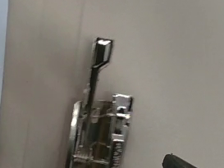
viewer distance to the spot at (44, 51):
17.8 centimeters
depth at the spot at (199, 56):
19.3 centimeters
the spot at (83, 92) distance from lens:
18.2 centimeters
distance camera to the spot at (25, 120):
17.8 centimeters
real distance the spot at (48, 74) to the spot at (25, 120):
2.9 centimeters
